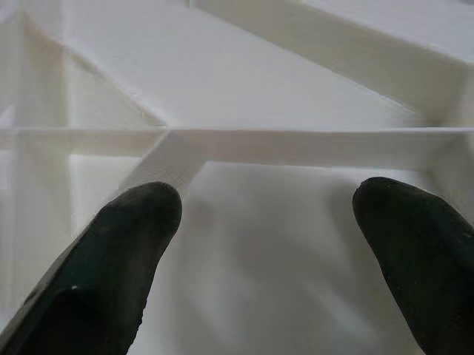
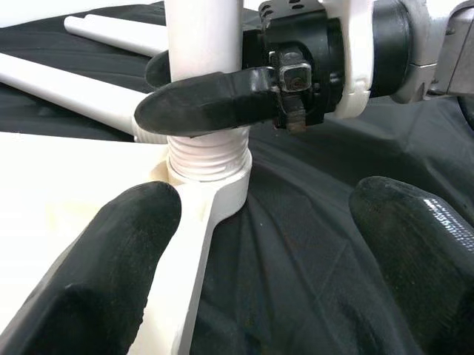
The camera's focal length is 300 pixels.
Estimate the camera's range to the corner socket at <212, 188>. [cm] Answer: The depth is 20.0cm.
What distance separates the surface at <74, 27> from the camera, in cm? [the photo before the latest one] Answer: 17.8cm from the camera.
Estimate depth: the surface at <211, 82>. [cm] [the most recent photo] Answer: That's 13.8cm.
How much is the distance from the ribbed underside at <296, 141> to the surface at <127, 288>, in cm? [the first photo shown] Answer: That's roughly 7.5cm.
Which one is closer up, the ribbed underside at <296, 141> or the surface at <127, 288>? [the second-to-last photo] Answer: The nearer one is the surface at <127, 288>.
